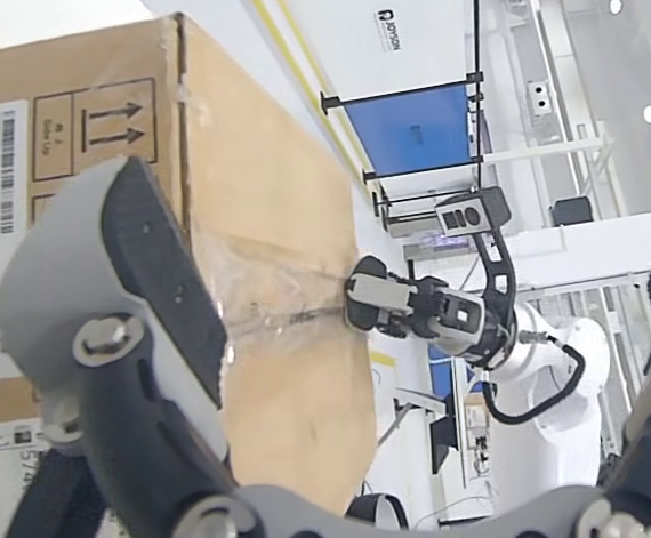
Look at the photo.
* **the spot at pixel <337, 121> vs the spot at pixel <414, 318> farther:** The spot at pixel <337, 121>
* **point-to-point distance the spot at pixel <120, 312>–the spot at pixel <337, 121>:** 4256 mm
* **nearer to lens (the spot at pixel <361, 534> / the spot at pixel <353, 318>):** The spot at pixel <361, 534>
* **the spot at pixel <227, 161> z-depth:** 236 mm
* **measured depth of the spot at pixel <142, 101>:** 204 mm
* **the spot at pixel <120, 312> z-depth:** 84 mm
